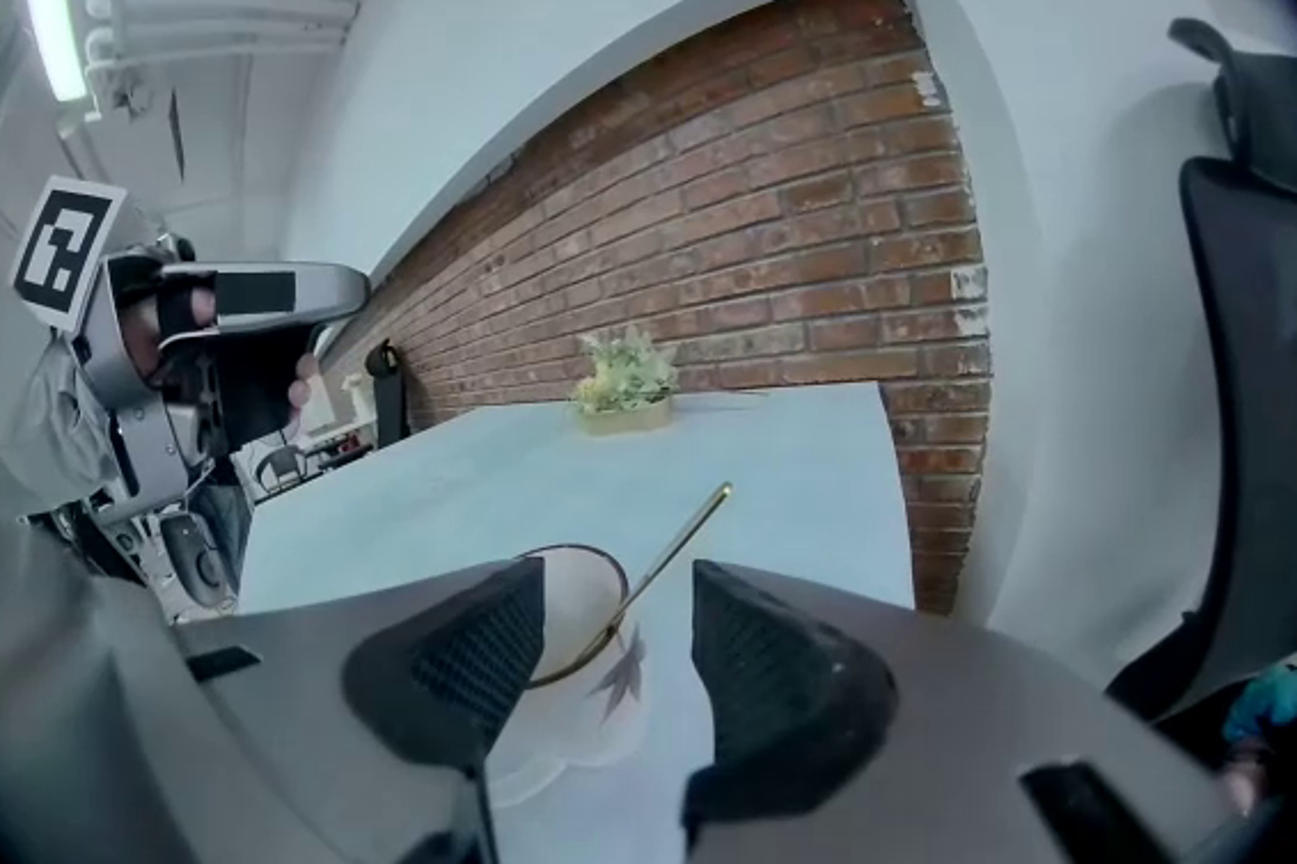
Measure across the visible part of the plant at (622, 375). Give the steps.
Actual size: about 13.5 cm
Endpoints: (617, 337), (628, 410)
Size in the image = sqrt((628 - 617)^2 + (410 - 337)^2) = 74 px
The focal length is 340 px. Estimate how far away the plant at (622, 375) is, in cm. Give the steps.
Distance from the camera = focal length * actual size / size in the image = 340 * 13.5 / 74 = 62.0 cm
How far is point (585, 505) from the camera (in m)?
0.391
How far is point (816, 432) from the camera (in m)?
0.415
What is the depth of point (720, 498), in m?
0.340
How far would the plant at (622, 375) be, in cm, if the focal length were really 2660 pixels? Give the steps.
Distance from the camera = focal length * actual size / size in the image = 2660 * 13.5 / 74 = 485.3 cm
